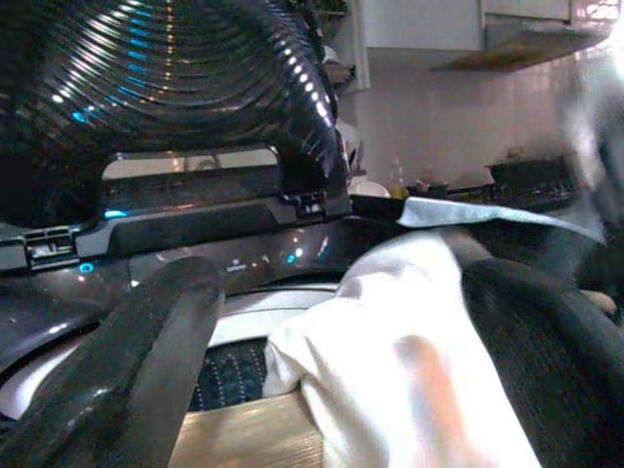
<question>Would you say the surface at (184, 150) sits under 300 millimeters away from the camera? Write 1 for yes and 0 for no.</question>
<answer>0</answer>
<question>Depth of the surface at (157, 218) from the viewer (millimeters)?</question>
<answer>Looks like 473 millimeters.</answer>
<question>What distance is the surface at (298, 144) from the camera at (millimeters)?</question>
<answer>The surface at (298, 144) sits about 515 millimeters away.</answer>
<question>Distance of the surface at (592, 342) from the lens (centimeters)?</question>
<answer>Approximately 6.3 centimeters.</answer>
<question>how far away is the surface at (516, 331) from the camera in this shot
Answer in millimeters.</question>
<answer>It's 81 millimeters away.</answer>
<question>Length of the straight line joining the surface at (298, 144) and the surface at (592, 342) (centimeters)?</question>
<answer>roughly 47.6 centimeters</answer>
